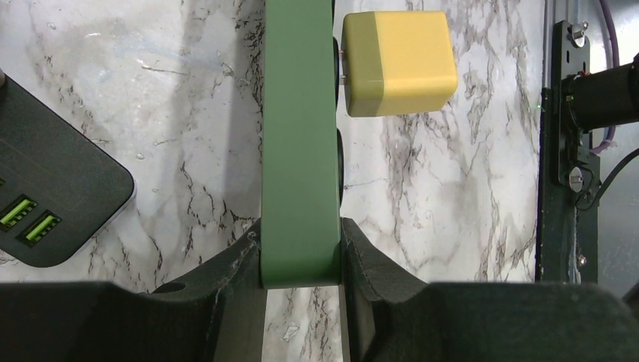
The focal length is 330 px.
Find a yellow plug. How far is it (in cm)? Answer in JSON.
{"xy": [400, 71], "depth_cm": 13.3}
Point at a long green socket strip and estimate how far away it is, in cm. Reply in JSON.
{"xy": [300, 196], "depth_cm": 11.7}
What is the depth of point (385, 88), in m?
0.133
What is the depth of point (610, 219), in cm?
43.6
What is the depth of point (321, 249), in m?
0.114
